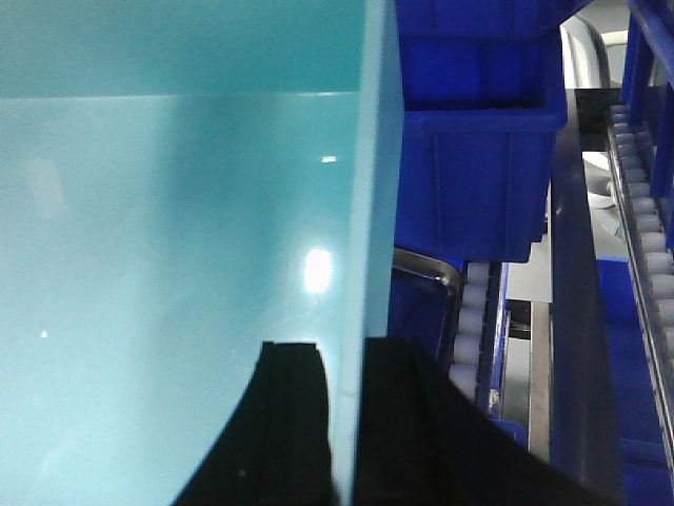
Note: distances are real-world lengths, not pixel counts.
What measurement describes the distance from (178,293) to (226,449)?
14.8 cm

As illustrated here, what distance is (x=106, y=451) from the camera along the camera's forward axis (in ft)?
0.711

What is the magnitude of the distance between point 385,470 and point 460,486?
0.63 inches

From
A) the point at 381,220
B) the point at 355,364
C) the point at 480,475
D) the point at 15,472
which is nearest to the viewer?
the point at 480,475

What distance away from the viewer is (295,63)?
230mm

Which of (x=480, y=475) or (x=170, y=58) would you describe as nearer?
(x=480, y=475)

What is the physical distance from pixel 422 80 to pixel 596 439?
1.301 ft

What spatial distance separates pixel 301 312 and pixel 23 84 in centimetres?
17.6

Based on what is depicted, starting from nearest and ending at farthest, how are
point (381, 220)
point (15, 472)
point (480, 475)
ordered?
point (480, 475), point (381, 220), point (15, 472)

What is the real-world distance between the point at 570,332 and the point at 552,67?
0.907 feet

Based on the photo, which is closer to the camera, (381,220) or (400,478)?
(400,478)

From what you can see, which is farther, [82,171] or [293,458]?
[82,171]

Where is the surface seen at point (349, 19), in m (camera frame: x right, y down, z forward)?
(0.005, -0.094, 0.228)

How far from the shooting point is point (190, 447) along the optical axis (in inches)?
8.45

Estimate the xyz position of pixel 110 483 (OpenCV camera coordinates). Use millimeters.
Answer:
(-91, 99, 210)

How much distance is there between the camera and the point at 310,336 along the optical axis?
21.5cm

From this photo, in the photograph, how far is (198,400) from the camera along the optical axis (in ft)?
0.711

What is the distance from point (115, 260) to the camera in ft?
0.739

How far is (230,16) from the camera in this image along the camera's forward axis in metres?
0.229

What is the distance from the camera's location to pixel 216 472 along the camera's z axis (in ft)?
0.248

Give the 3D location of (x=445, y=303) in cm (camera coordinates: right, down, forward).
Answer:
(12.1, 7.5, 58.1)

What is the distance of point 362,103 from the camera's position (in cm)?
13.7

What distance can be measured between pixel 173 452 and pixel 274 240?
95 millimetres
